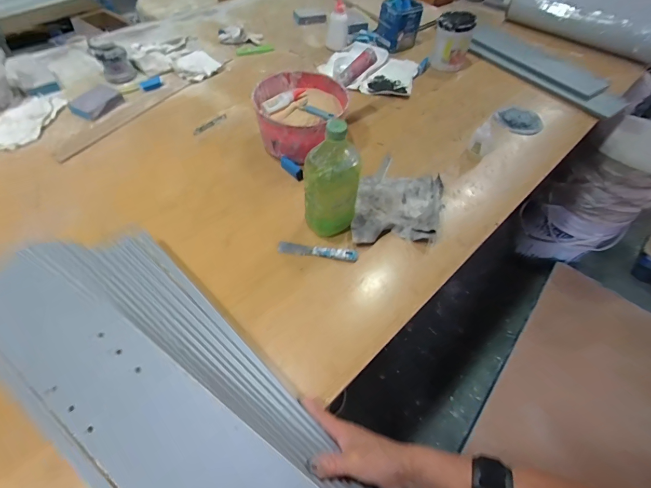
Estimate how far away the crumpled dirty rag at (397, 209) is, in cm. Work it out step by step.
Edges: (355, 206), (443, 206)
Actual size ≈ 17.1 cm
Size in the image = 443 - 355 = 88 px
Focal length ≈ 340 px
Distance from the camera = focal length · actual size / size in the image = 340 · 17.1 / 88 = 66.1 cm
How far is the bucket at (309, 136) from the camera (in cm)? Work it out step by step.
Edges: (252, 101), (348, 101)
Actual size ≈ 20.8 cm
Size in the image = 348 - 252 = 96 px
Distance from the camera = focal length · actual size / size in the image = 340 · 20.8 / 96 = 73.7 cm
